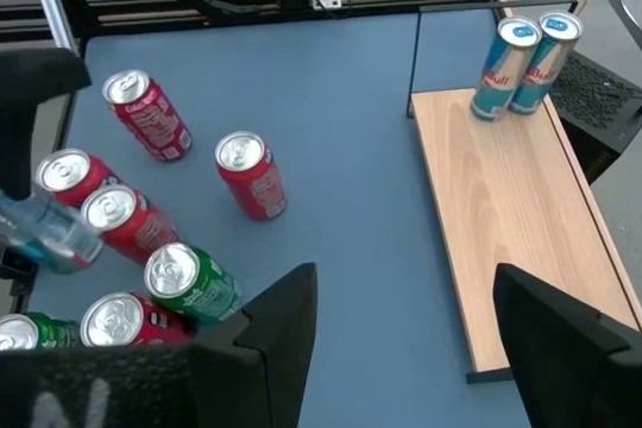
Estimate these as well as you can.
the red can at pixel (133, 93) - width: 2.3in
